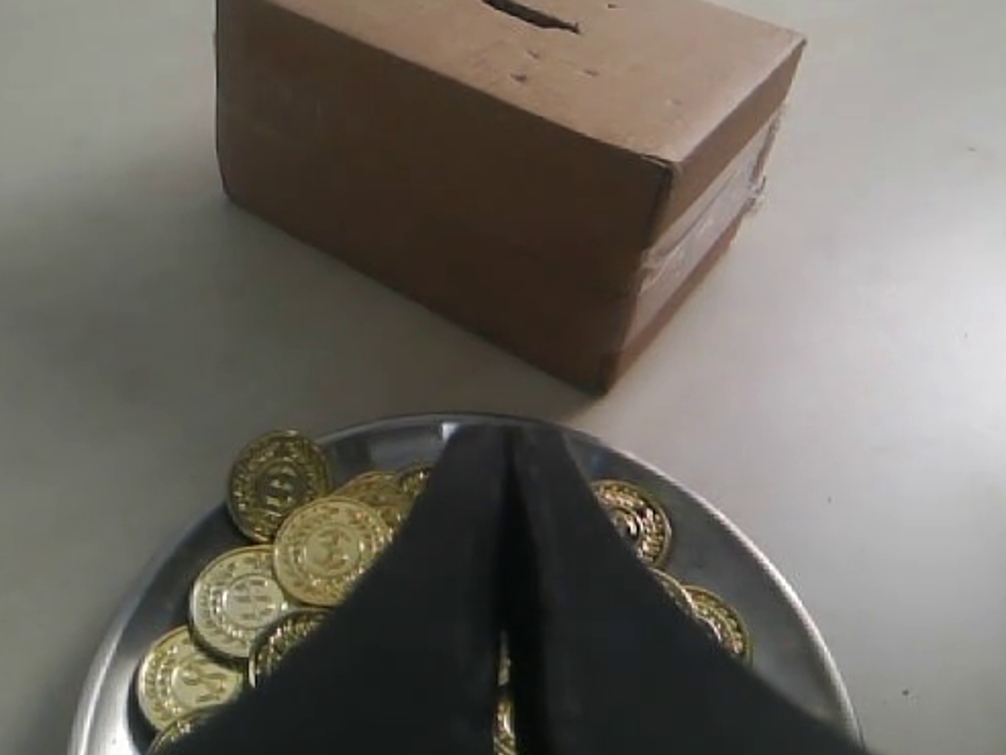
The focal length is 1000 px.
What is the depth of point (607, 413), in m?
0.37
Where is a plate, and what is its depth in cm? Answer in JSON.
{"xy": [778, 605], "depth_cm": 30.2}
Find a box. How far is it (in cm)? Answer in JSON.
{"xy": [472, 178], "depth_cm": 35.6}
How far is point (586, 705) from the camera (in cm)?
6.5
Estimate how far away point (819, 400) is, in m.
0.39
